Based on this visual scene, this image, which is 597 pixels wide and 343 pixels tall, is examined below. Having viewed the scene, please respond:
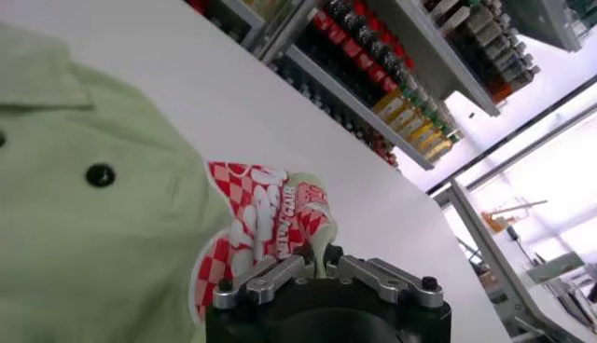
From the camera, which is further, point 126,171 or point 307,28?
point 307,28

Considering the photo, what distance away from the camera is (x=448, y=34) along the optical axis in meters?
1.12

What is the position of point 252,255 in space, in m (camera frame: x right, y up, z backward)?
(-0.039, -0.066, -0.258)

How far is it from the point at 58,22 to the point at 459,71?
4.114 feet

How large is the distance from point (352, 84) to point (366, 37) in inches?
6.88

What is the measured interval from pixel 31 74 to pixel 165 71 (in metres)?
0.13

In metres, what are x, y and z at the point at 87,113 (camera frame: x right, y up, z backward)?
(-0.160, 0.048, -0.230)

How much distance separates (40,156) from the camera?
0.19m

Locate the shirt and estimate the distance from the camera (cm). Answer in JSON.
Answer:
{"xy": [103, 214], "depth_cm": 19.3}

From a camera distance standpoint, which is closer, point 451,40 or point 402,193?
point 402,193

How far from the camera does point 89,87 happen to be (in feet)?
0.81

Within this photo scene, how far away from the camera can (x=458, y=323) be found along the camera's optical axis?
0.47m

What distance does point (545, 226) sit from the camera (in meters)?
3.08

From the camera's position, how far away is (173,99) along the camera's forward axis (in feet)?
1.04

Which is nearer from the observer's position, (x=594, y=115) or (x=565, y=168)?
(x=594, y=115)

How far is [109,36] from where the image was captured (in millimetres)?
305

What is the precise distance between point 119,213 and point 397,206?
1.655ft

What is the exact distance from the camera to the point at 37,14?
258 millimetres
